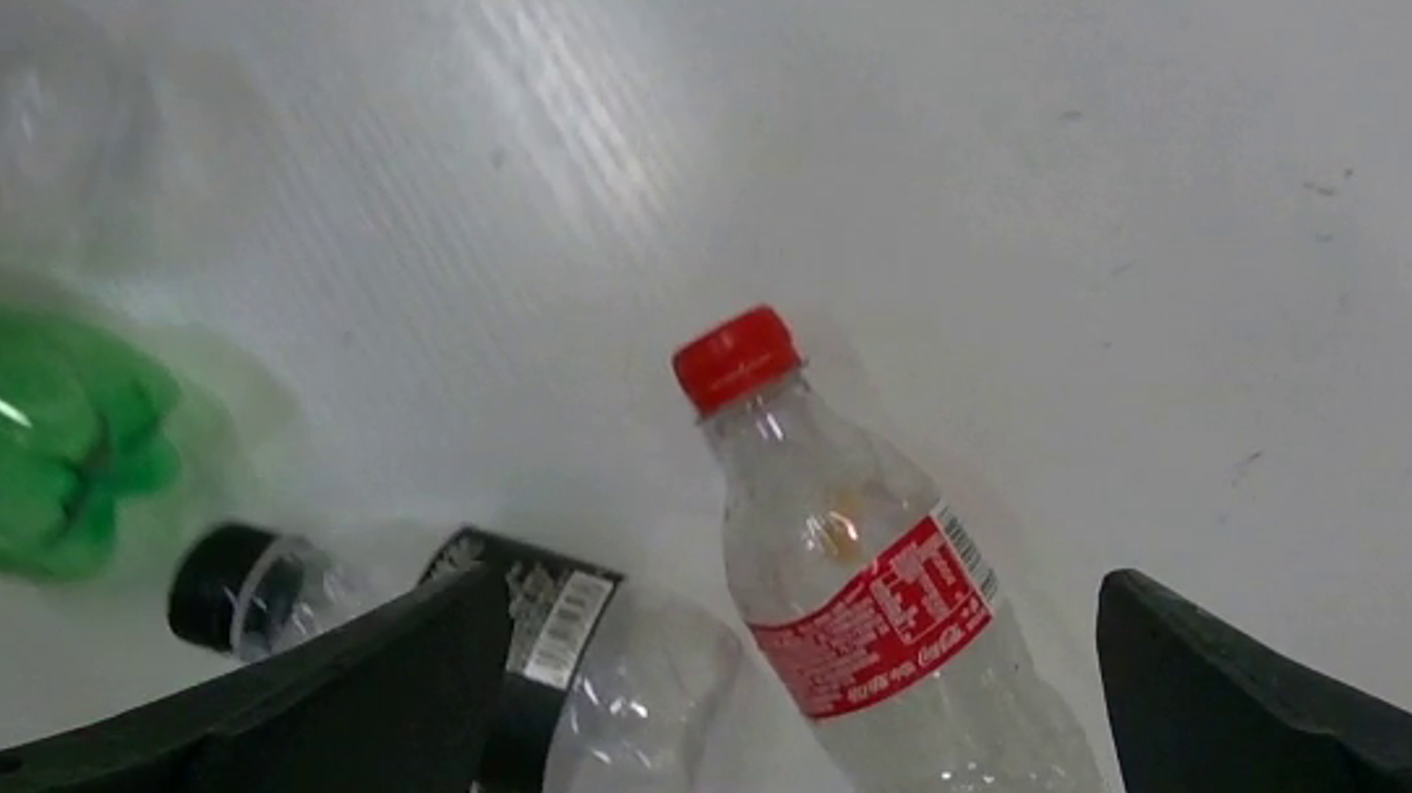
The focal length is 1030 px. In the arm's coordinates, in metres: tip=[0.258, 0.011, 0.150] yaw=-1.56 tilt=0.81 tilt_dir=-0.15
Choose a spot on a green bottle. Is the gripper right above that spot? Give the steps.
Green bottle: pixel (74, 403)
Spot straight below the gripper: (748, 510)
Error right in the image ≈ -0.152 m
Error up in the image ≈ 0.027 m
Image right, in the arm's axes = (cos(yaw), sin(yaw)) = (cos(-1.56), sin(-1.56)) = (0.011, -1.000)
Image up, in the arm's axes = (-sin(yaw), cos(yaw)) = (1.000, 0.011)
Move = error right × image right + error up × image up = -0.152 × (0.011, -1.000) + 0.027 × (1.000, 0.011) = (0.025, 0.152) m
Goal = tip + move = (0.258, 0.011) + (0.025, 0.152) = (0.283, 0.163) m
Distance to move = √(0.025² + 0.152²) = 0.154 m
Lined up (within 0.02 m)? 0.154 ≥ 0.02, so no
